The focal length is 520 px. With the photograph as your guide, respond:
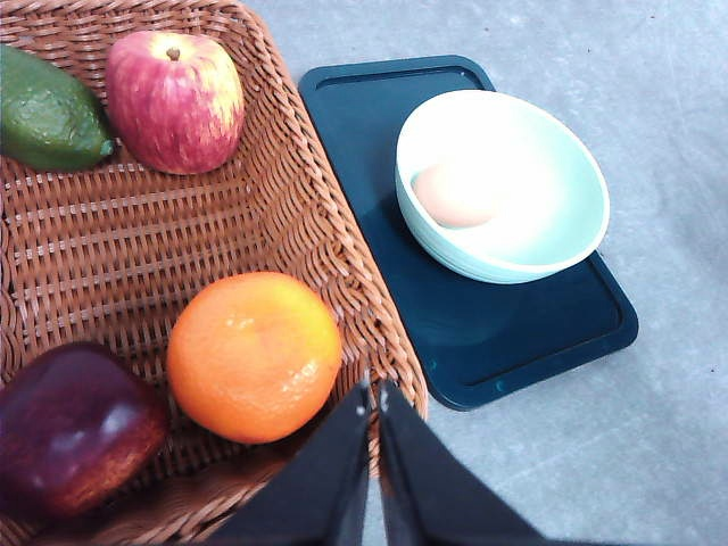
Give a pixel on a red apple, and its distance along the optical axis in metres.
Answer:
(174, 100), 0.260 metres

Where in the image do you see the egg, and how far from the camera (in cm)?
[455,196], 33.0 cm

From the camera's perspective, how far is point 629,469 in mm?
311

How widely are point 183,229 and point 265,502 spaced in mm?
249

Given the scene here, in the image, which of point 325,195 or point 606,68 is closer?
point 325,195

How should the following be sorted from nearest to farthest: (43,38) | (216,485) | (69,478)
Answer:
1. (69,478)
2. (216,485)
3. (43,38)

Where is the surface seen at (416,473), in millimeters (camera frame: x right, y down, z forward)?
(6, 33, 84)

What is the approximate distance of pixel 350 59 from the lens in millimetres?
419

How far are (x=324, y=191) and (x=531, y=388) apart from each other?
0.574 feet

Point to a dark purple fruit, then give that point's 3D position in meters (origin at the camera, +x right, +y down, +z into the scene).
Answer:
[68,428], at (-0.111, 0.056, 0.186)

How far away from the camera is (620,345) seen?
34.5cm

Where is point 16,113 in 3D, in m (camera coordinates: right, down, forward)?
(-0.178, -0.078, 0.254)

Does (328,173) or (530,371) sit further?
(530,371)

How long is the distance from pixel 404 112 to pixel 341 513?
14.42 inches

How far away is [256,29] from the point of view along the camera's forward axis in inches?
12.35

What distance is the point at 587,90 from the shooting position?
1.577 ft

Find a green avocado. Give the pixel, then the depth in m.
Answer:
(46, 113), 0.259 m

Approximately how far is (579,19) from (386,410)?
553 mm

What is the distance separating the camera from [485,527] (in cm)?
7.0

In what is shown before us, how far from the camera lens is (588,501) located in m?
0.29

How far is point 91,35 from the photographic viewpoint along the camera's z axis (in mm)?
301
